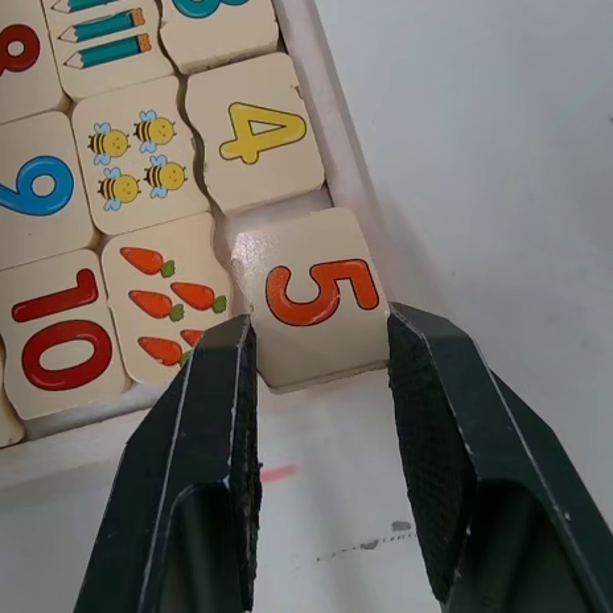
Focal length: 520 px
Input: Find the true width of the bee picture tile at (134, 138). (Unit: cm) Reply in plain English.
Output: It measures about 2.7 cm.
Input: More than 1 cm wide: is that true of the pale wooden tile at (304, 272)? (yes/no)
Output: Yes
